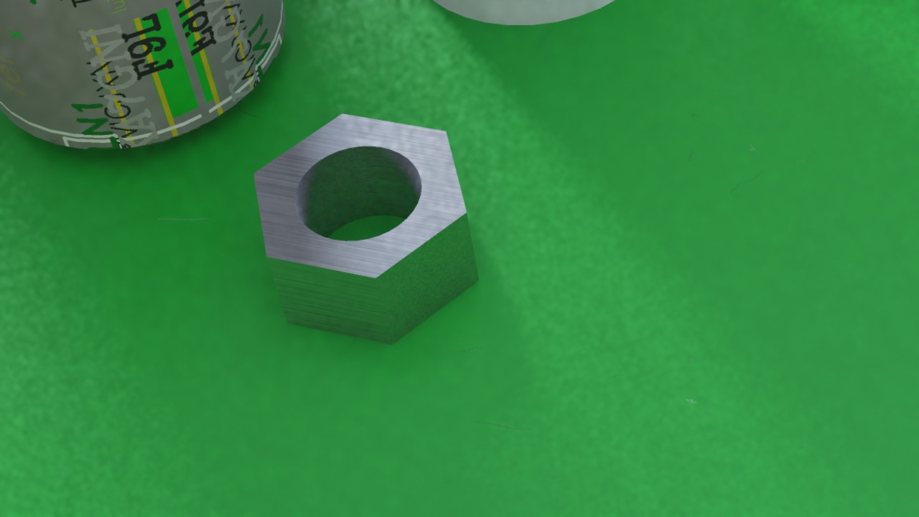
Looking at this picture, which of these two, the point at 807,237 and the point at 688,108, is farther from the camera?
the point at 688,108

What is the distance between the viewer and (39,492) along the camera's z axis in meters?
0.356

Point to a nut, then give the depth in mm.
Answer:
(348, 191), 384 mm

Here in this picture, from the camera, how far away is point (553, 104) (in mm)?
405

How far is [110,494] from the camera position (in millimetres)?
354

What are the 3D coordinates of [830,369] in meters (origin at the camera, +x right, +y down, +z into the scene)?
(0.068, 0.020, 0.352)

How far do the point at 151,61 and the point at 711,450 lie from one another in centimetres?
13.8

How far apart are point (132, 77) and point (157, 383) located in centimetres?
6.5

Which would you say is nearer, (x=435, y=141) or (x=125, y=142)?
(x=435, y=141)

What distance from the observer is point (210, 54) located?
39.6cm

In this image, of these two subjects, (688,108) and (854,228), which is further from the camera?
(688,108)

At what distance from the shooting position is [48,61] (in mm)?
387

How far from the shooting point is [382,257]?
35.6 centimetres

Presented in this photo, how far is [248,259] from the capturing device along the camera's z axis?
0.388 metres

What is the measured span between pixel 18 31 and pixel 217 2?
0.040m

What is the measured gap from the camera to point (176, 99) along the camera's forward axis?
0.398 m

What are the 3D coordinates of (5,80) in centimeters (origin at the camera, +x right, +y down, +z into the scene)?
(-9.5, -3.7, 40.0)

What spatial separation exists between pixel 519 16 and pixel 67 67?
0.326ft
